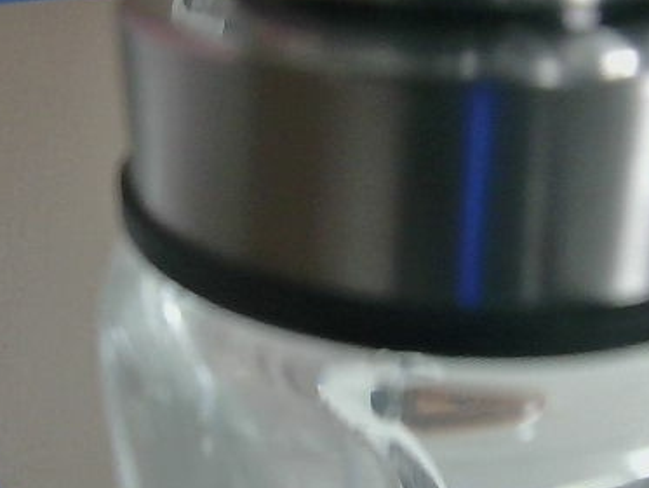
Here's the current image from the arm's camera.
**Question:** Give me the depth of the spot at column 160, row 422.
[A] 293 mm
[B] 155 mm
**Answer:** [A] 293 mm

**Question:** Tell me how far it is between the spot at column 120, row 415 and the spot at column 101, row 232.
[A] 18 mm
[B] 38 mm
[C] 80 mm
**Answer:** [C] 80 mm

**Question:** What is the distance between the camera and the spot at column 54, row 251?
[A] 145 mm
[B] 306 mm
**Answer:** [B] 306 mm

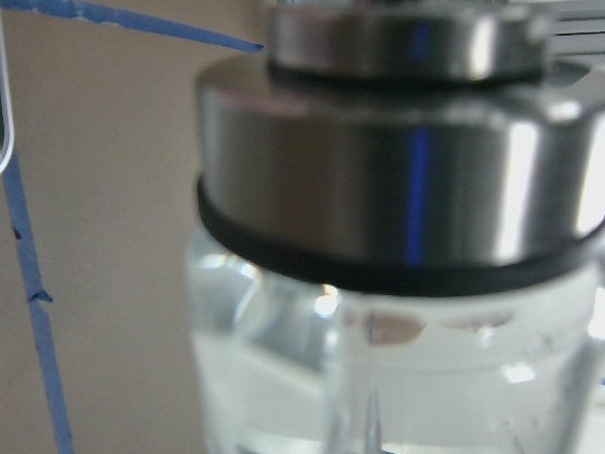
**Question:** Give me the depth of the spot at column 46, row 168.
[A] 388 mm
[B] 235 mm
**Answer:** [B] 235 mm

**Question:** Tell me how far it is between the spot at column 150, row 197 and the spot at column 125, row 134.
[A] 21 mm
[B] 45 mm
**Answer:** [B] 45 mm

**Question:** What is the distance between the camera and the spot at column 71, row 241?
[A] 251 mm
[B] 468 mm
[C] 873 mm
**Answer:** [A] 251 mm

